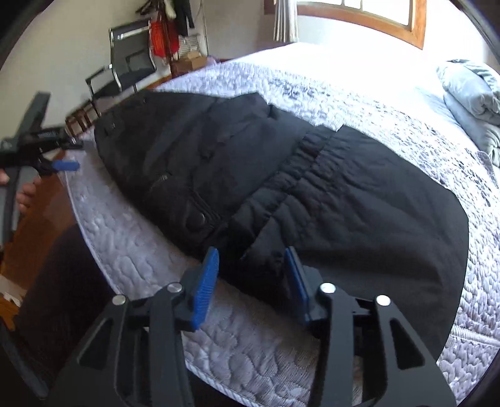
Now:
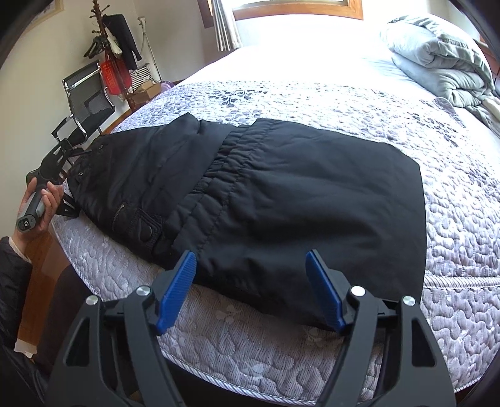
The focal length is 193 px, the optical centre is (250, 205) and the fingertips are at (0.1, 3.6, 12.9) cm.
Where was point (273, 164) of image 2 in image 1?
[366, 184]
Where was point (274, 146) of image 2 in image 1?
[366, 163]
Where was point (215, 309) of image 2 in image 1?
[265, 327]
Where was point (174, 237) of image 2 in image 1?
[244, 240]
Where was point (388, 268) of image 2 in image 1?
[437, 314]
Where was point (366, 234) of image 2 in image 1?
[433, 281]
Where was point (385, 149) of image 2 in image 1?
[450, 197]
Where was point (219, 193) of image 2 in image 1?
[308, 200]
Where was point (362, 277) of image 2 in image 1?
[421, 319]
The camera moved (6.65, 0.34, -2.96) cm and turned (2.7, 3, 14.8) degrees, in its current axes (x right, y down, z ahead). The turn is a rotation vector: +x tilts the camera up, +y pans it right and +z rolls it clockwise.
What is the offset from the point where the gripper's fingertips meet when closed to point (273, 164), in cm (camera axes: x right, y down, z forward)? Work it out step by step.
Match in image 1: (366, 184)
Lens distortion: too large to triangulate
Estimated depth: about 18.8 cm
Right of the camera = (x - centre x) * depth / focal length = (273 - 250) * 18.8 / 193 = 2.2 cm
Down from the camera = (y - centre y) * depth / focal length = (164 - 205) * 18.8 / 193 = -4.0 cm
From the fingertips = (right, down, depth) - fingertips = (2.2, -4.0, 18.8) - (0.1, 3.6, 12.9) = (2.1, -7.6, 5.9) cm
Between the fingers? no
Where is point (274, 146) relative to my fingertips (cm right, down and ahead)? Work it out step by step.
Match in image 1: (366, 163)
Lens distortion: too large to triangulate
Estimated depth: about 20.3 cm
Right of the camera: about 2.6 cm
Down from the camera: about -6.4 cm
From the fingertips = (right, down, depth) - fingertips = (2.6, -6.4, 20.3) - (0.1, 3.6, 12.9) = (2.5, -10.0, 7.4) cm
Between the fingers? no
